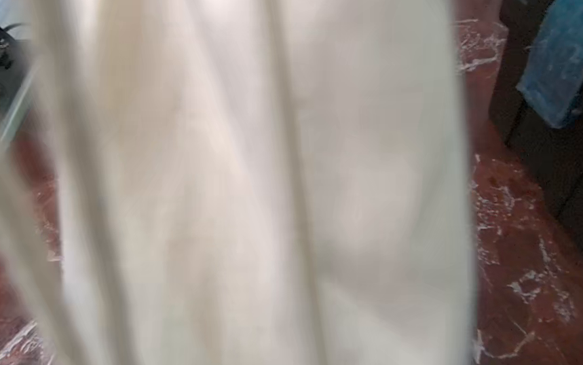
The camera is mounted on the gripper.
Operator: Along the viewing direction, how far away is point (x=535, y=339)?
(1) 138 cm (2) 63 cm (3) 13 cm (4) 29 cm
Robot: (4)
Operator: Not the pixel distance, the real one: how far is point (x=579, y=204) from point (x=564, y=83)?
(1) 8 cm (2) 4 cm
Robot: (1)
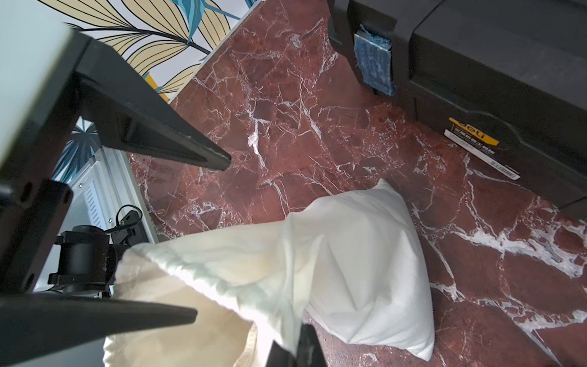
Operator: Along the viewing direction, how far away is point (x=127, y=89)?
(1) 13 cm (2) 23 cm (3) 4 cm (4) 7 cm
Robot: (1)
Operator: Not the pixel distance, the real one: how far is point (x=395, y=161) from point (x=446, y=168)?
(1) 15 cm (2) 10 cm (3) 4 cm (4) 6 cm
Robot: (4)
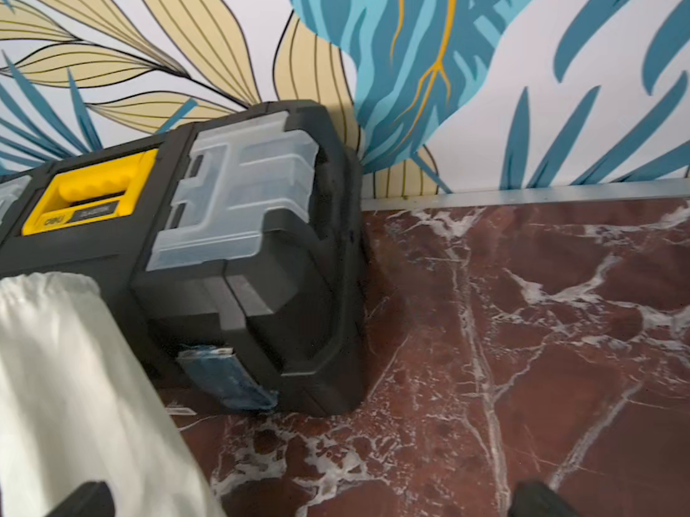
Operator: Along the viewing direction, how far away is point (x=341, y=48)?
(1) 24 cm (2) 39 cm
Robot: (2)
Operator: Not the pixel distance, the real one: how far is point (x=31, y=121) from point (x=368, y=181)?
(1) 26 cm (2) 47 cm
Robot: (2)
